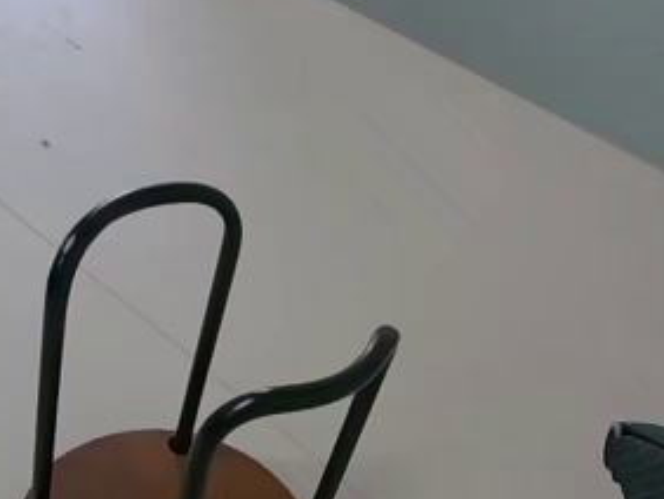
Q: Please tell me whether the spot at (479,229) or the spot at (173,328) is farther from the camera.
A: spot at (479,229)
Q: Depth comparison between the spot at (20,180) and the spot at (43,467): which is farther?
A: spot at (20,180)
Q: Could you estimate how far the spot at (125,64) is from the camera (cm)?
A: 60
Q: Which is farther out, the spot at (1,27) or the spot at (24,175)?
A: spot at (1,27)
